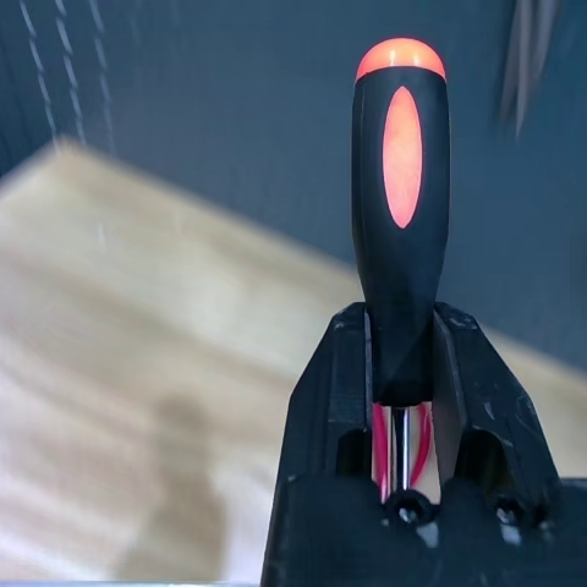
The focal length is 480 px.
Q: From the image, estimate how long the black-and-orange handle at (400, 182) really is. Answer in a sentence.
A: The longest side of the black-and-orange handle at (400, 182) is approximately 8.5 cm.
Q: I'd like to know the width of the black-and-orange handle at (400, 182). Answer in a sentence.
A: The black-and-orange handle at (400, 182) is roughly 2.2 cm across.
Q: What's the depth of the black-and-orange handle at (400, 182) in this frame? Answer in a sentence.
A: The distance from the camera to the black-and-orange handle at (400, 182) comes out to 11.0 cm.
